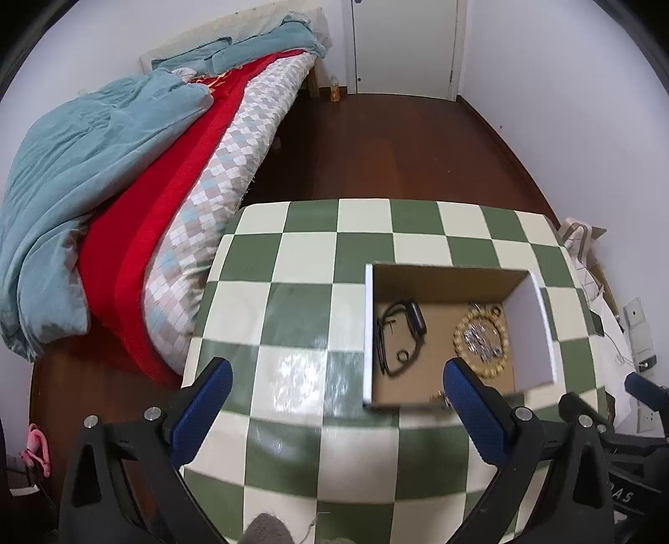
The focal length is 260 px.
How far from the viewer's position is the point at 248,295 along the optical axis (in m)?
0.304

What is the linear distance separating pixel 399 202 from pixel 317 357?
254mm

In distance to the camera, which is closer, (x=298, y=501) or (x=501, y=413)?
(x=501, y=413)

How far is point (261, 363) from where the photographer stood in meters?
0.261

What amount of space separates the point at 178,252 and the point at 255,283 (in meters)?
0.145

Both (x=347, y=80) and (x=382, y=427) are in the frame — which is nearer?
(x=382, y=427)

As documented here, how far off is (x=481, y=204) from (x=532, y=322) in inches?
38.44

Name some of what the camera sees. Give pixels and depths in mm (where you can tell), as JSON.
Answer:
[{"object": "open cardboard box", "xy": [368, 335], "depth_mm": 196}, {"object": "wooden bead bracelet", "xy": [460, 339]}, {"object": "bed", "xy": [126, 176]}, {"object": "black watch", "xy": [417, 318], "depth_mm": 240}, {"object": "green-and-white checked table", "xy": [293, 260], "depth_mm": 327}, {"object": "silver chain", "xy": [481, 341]}]

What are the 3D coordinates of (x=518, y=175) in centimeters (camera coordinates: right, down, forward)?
(102.0, -60.6, 108.3)

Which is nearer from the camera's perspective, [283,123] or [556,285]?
[556,285]

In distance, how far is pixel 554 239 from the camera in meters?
0.321

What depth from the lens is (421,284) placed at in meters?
0.250

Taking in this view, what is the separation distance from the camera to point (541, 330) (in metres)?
0.188

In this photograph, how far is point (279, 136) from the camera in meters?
1.357

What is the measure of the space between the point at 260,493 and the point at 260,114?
0.821m

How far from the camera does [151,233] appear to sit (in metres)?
0.315

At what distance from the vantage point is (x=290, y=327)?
28.1 cm

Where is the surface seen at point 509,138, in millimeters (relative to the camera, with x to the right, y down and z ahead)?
(1035, -871, 1098)
